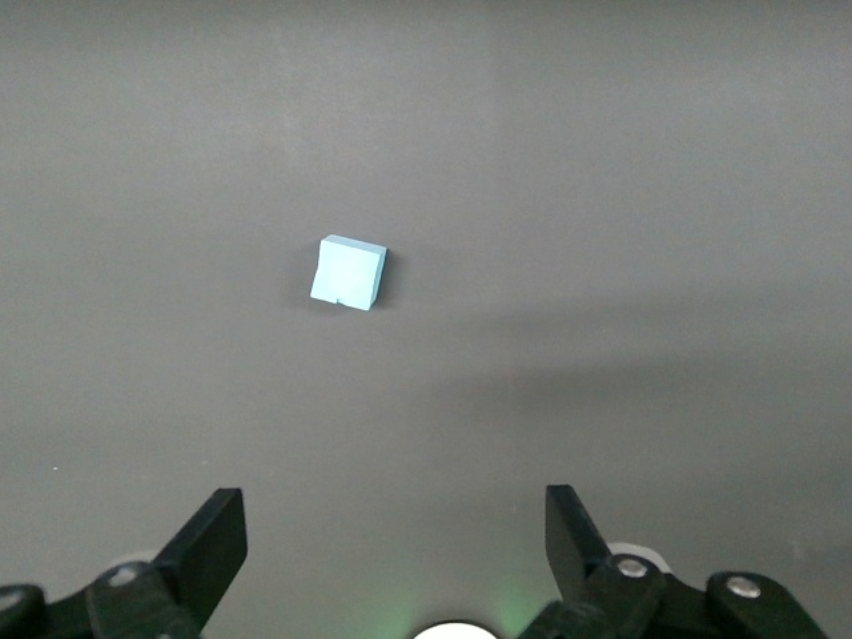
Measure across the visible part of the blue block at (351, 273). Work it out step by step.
Actual size ≈ 6.6 cm
Endpoints: (317, 266), (380, 279)
Apparent size = √((380 − 317)² + (279 − 266)²) = 64 px
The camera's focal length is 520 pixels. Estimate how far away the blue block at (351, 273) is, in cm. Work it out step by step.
Distance = focal length × actual size ÷ apparent size = 520 × 6.6 ÷ 64 = 53.6 cm
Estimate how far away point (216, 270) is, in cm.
57.7
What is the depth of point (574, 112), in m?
0.53
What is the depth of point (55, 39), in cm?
52.1
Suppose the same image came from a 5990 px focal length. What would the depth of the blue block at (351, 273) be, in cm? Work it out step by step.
Distance = focal length × actual size ÷ apparent size = 5990 × 6.6 ÷ 64 = 617.7 cm
